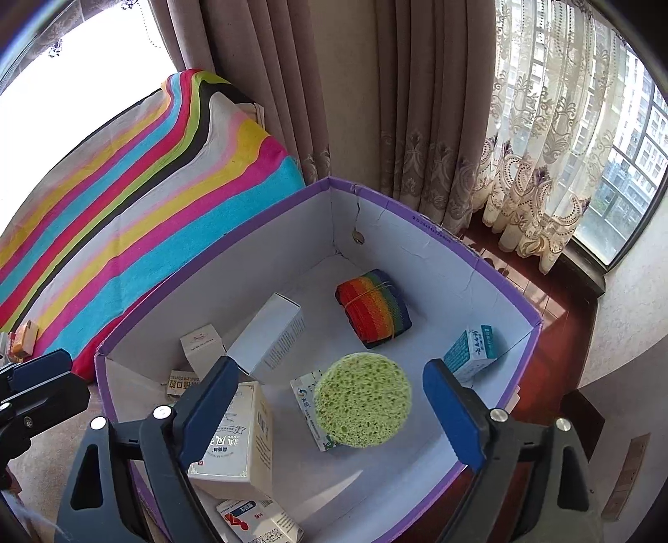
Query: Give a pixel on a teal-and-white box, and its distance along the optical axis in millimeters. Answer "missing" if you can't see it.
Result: (471, 351), 188 millimeters
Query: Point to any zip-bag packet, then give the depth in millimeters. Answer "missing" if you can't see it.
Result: missing
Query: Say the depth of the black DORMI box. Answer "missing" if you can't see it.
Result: missing
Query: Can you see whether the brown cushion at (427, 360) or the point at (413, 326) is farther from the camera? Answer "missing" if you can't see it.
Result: missing
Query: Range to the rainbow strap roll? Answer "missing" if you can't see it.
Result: 260 millimeters.
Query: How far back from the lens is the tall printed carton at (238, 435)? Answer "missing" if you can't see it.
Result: 160 millimeters.
